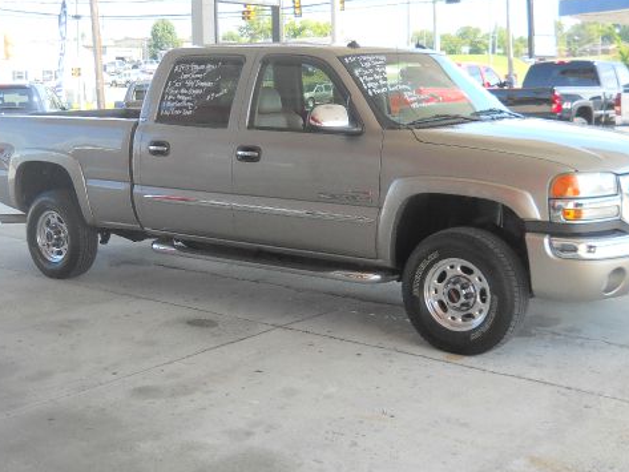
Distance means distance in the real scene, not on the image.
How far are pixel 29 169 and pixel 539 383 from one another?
517 cm

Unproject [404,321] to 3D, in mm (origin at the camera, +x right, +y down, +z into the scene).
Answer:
(659, 619, 6713)

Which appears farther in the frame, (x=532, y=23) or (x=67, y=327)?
(x=532, y=23)

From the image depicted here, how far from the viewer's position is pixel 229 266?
8.67 meters

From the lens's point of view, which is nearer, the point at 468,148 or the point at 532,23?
the point at 468,148

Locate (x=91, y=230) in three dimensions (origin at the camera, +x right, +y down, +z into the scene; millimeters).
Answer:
(-1955, -47, 8068)

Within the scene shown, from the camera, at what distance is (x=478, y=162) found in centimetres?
561

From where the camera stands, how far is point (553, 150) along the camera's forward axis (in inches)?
218

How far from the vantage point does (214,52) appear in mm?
7082

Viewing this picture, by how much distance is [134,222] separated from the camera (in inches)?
295

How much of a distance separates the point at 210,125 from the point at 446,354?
2498 millimetres

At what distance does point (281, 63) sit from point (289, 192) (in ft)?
3.25

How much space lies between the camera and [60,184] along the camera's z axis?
8.39 meters

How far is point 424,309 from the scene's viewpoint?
591 centimetres

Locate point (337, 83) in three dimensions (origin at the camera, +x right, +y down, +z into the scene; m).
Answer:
(0.16, -1.06, 6.33)

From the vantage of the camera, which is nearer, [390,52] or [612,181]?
[612,181]

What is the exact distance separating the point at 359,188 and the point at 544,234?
1.29m

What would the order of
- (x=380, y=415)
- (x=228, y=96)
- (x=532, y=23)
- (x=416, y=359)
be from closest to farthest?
(x=380, y=415), (x=416, y=359), (x=228, y=96), (x=532, y=23)

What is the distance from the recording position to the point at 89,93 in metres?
79.4

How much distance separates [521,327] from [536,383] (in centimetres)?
113

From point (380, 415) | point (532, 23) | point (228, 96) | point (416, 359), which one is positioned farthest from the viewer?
point (532, 23)

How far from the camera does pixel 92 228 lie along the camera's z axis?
26.3 ft

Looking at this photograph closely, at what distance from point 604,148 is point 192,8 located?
10.1m
